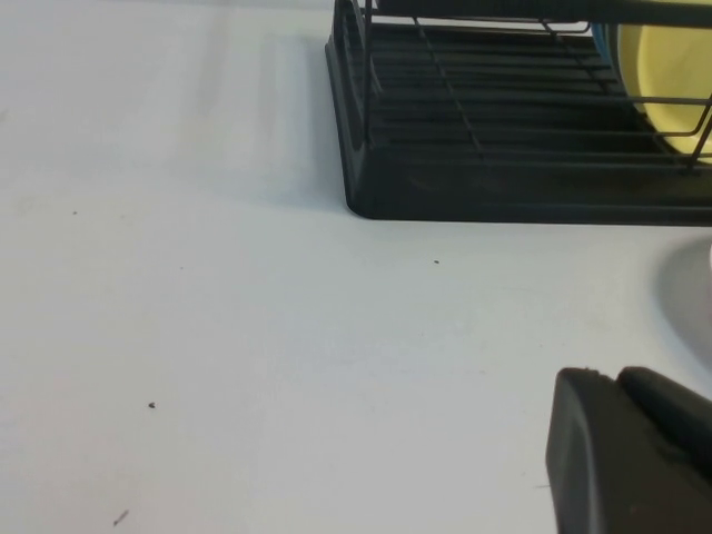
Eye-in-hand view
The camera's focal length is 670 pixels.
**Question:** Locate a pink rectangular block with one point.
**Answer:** not in this picture

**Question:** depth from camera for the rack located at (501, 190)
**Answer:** ~394mm

